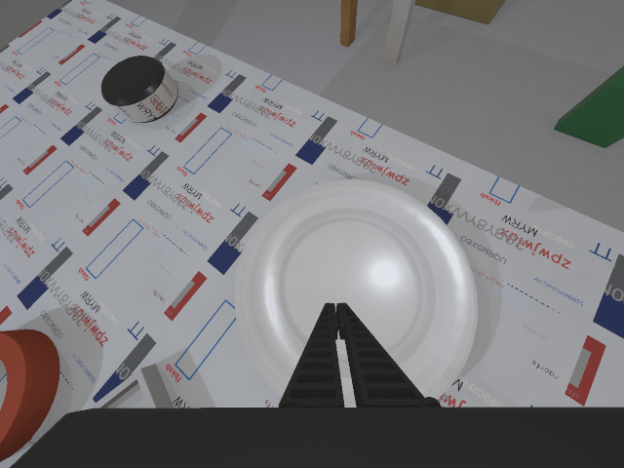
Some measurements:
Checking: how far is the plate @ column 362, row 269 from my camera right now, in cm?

20.1 centimeters

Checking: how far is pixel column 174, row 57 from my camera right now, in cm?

33.4 centimeters

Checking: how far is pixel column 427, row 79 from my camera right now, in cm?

115.4 centimeters

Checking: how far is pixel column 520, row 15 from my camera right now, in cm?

122.8 centimeters

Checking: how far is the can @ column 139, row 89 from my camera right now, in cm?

26.5 centimeters

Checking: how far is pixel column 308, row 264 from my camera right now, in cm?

20.8 centimeters

